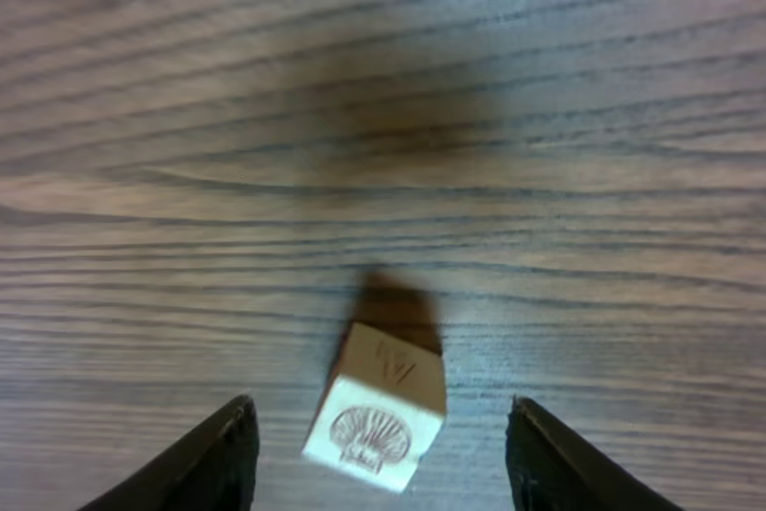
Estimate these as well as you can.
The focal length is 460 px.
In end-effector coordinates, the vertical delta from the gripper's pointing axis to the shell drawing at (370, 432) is 21 mm down.
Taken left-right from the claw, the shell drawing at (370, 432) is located 2 mm to the left.
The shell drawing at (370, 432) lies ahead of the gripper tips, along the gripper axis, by 17 mm.
